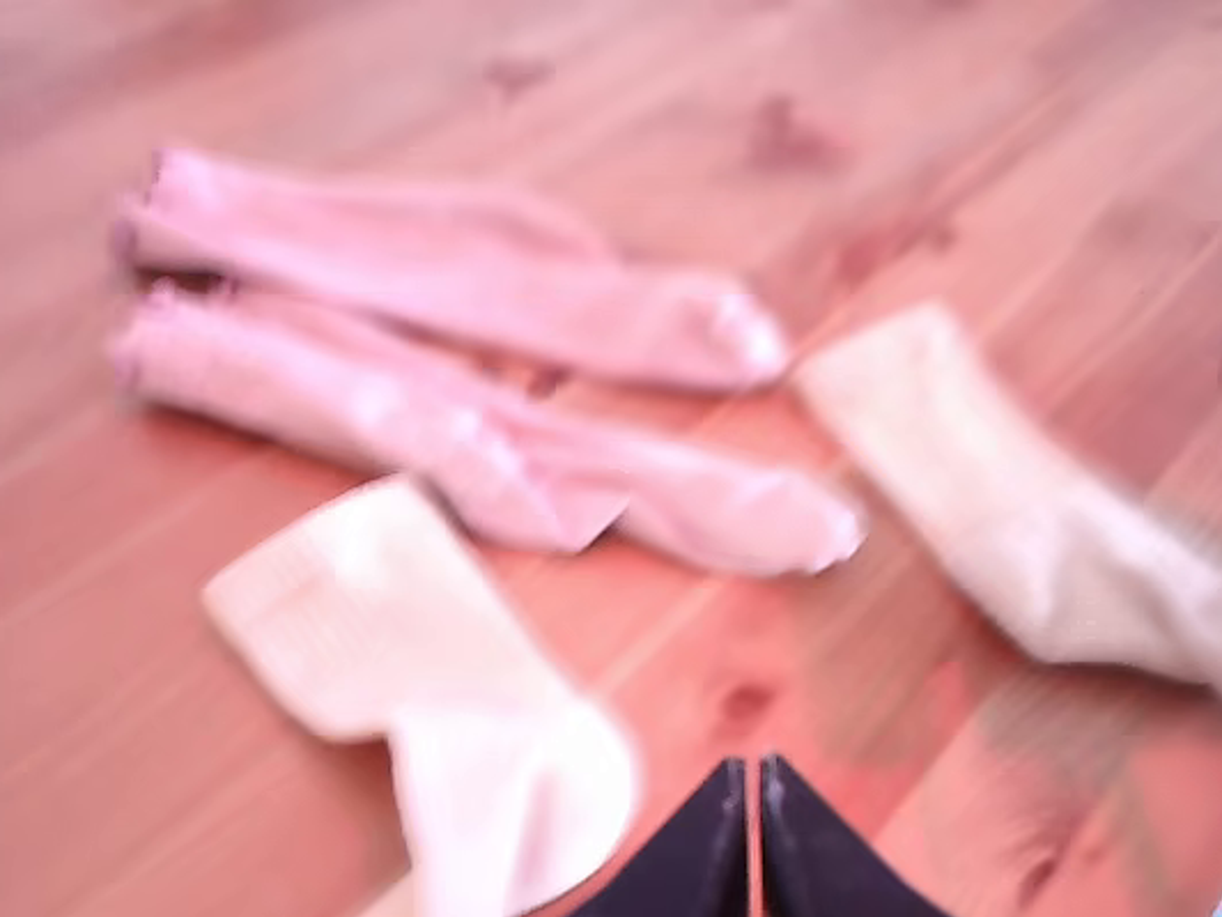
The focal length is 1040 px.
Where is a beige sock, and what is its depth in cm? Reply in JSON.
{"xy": [364, 614], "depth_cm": 30.5}
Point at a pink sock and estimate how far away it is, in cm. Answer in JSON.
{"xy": [292, 368], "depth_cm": 33.7}
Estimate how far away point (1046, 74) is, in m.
0.543
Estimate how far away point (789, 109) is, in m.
0.496
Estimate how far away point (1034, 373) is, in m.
0.417
